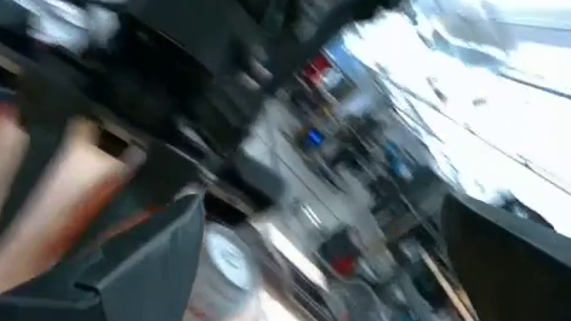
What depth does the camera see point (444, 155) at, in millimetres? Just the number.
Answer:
4565
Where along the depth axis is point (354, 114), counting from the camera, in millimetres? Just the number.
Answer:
4383
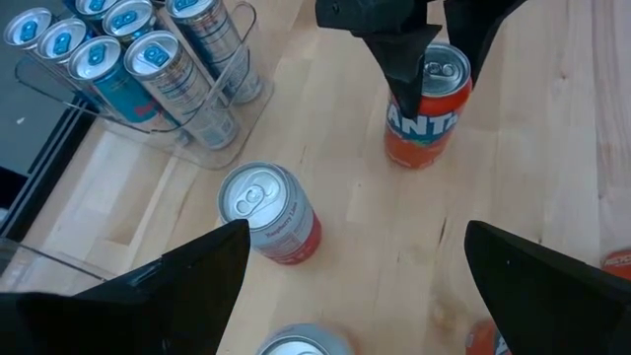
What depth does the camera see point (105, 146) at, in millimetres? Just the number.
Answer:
430
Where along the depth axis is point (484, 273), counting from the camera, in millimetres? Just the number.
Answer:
92
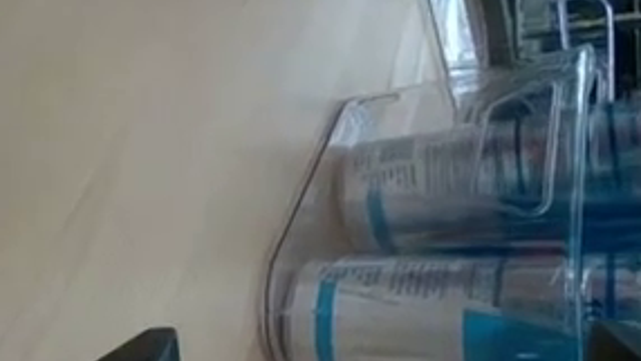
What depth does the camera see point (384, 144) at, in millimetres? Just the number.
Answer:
319
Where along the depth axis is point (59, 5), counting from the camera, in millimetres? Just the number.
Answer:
178
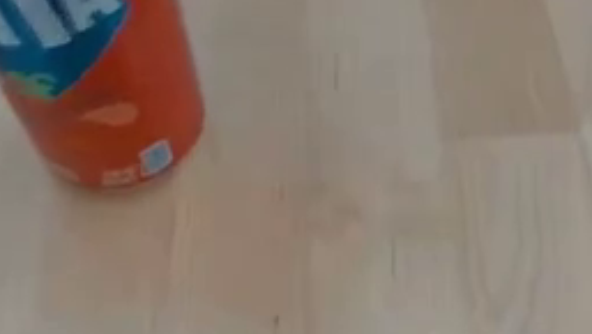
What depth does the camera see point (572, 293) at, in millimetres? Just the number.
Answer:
232
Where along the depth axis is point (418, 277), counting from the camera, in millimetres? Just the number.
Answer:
239
